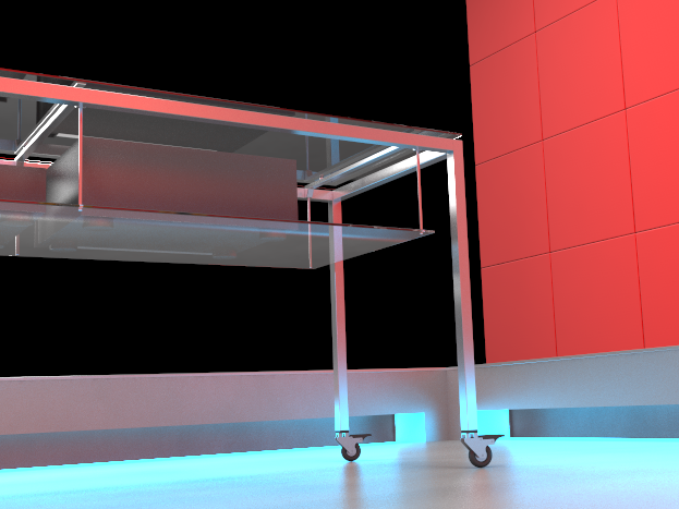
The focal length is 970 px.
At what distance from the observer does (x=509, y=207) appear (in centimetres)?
438

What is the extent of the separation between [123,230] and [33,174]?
19 centimetres

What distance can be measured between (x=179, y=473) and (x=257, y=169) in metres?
0.75

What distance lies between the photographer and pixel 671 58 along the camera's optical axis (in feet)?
11.7

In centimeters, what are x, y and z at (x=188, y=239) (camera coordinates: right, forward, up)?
(-30, 194, 3)

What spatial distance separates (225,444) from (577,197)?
5.92 ft

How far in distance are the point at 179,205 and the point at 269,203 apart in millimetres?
188

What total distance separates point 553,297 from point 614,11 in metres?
1.21

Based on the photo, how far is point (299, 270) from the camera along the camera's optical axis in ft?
13.4

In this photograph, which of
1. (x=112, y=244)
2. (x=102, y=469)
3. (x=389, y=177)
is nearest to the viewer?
(x=112, y=244)

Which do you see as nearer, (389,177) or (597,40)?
(389,177)

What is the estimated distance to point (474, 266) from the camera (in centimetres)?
453

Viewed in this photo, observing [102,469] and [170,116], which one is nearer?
[170,116]

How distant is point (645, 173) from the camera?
3656 mm

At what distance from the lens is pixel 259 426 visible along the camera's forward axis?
3.24 m

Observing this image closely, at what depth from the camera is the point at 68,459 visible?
9.61ft

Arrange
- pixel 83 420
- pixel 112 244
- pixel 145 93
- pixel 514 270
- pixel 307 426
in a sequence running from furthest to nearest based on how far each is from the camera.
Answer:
pixel 514 270 → pixel 307 426 → pixel 83 420 → pixel 112 244 → pixel 145 93

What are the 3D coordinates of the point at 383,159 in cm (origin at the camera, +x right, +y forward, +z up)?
(10, 220, 22)

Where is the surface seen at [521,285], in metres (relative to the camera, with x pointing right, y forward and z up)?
(0.81, 4.28, -0.14)

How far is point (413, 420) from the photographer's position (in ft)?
11.1

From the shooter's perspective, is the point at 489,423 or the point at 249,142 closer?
the point at 249,142

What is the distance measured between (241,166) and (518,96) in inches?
106

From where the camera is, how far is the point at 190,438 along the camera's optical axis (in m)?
3.12
